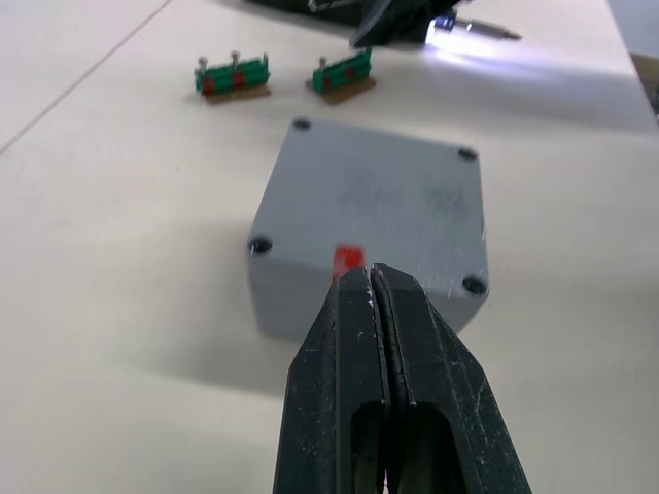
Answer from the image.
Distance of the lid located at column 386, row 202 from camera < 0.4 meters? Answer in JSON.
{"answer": true}
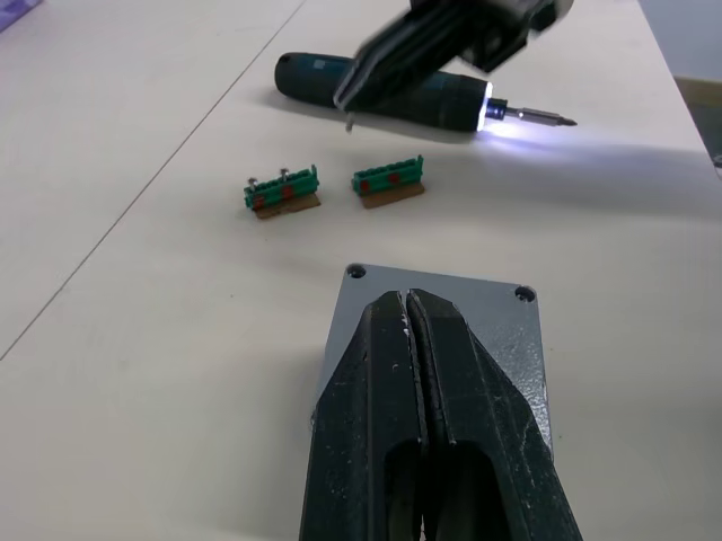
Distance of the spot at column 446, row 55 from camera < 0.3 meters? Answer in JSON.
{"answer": true}
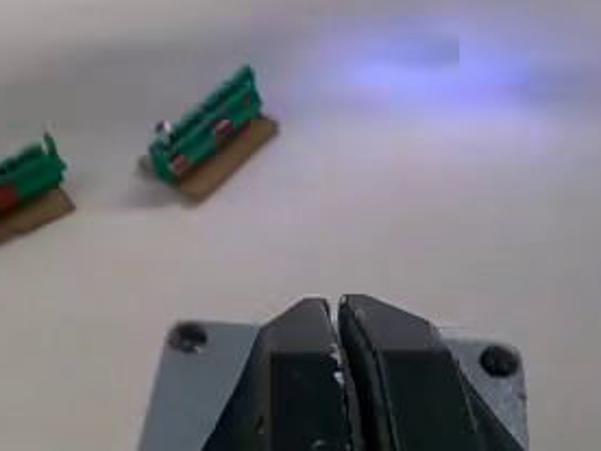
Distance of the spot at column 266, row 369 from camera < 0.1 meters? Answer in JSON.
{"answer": true}
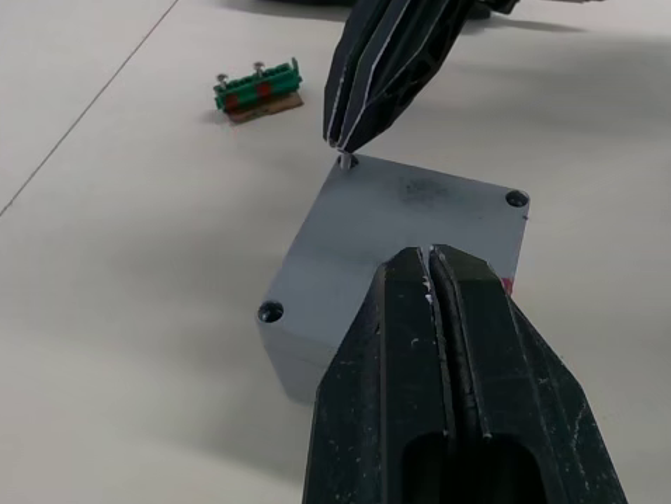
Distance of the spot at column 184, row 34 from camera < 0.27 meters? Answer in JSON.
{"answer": false}
